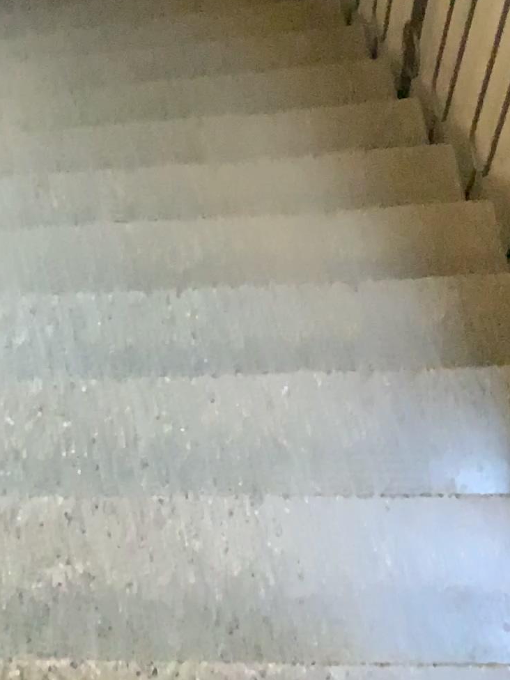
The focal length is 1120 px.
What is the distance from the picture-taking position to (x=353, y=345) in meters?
2.40

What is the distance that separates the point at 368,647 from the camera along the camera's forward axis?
5.67ft

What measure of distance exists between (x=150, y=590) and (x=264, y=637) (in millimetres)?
204

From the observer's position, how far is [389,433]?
216 centimetres

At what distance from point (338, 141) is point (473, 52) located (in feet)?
1.65

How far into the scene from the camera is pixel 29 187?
3066 mm

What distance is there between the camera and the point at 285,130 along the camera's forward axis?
3346mm

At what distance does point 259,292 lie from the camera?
2578 millimetres

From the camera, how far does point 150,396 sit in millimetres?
2241

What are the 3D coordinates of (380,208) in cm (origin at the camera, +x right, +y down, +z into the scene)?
(32, -34, 291)

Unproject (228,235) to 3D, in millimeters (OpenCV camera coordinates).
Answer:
(-67, -263, 2809)

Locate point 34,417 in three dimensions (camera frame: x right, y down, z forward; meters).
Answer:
(-0.43, 0.15, 2.19)

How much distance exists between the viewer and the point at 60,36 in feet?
13.5

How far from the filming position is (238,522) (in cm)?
196
